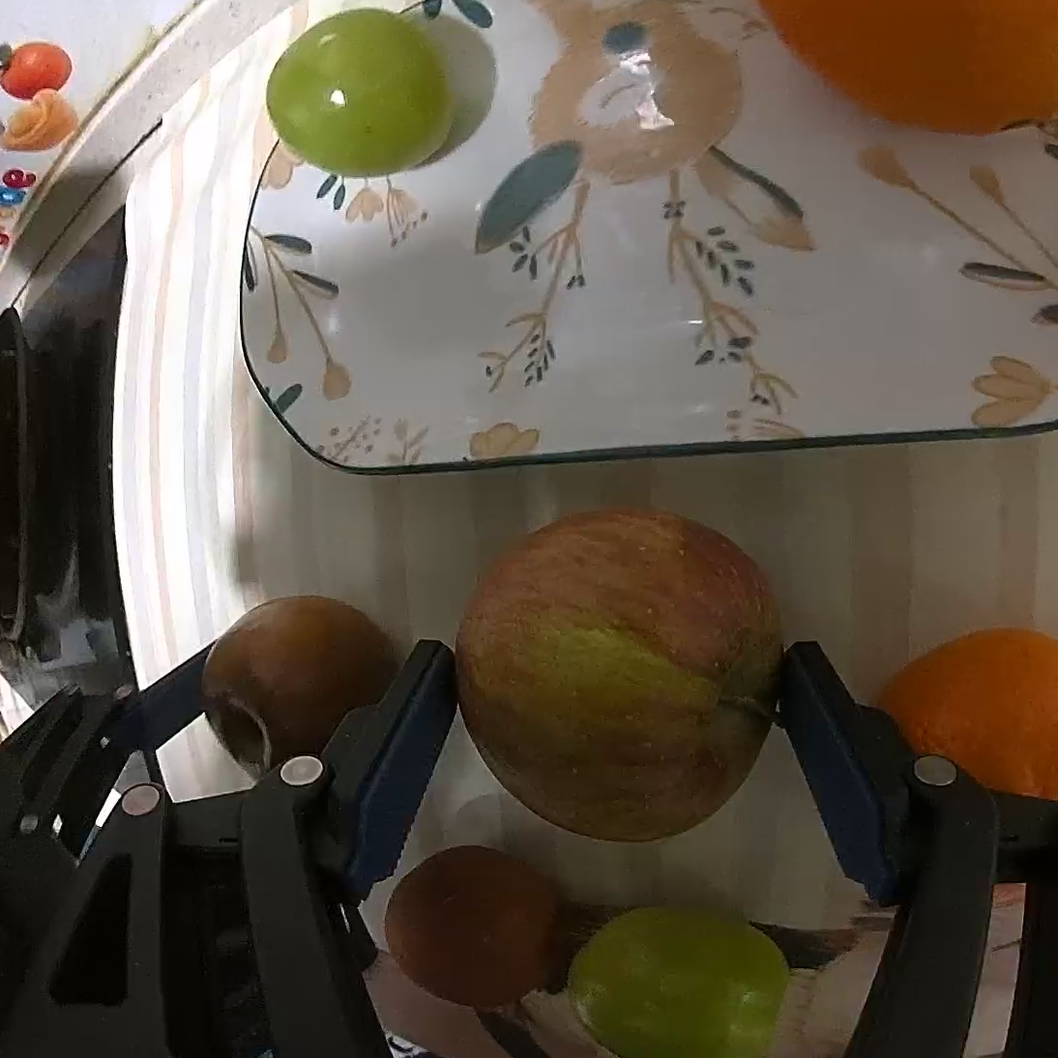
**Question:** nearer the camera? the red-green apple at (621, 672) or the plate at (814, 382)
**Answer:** the red-green apple

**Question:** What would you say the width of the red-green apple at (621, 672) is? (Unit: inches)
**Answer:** 2.2 inches

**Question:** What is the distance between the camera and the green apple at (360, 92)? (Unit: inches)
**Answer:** 4.7 inches

